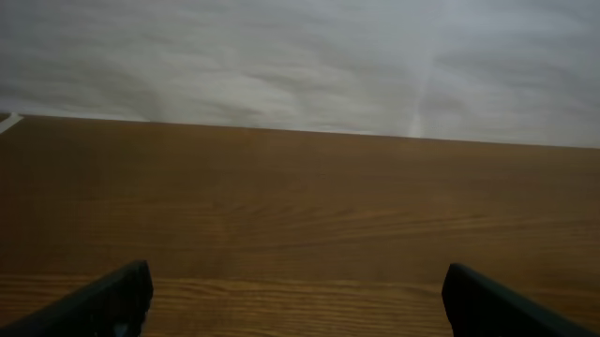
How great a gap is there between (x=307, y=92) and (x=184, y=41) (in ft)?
0.806

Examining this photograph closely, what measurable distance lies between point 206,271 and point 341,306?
0.459 ft

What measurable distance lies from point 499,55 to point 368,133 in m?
0.281

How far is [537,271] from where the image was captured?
1.106 ft

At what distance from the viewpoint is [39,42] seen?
54.6 cm

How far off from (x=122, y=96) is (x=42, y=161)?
0.192 m

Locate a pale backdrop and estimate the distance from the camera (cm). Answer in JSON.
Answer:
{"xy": [300, 57], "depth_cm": 57.1}

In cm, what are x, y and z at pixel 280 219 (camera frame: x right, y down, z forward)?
(-1.6, 6.5, 39.1)

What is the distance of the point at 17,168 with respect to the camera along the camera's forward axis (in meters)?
0.451

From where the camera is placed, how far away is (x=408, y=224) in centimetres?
39.7

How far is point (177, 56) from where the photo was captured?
1.852 feet

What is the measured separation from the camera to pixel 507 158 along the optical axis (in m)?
0.594

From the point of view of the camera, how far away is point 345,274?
318 mm

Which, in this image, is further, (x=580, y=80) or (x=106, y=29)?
(x=580, y=80)

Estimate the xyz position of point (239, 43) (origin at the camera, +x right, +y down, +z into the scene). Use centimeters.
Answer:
(-9.8, -23.1, 55.5)

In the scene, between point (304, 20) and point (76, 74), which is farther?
point (76, 74)

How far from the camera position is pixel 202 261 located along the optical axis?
323 mm

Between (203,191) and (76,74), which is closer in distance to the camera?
(203,191)
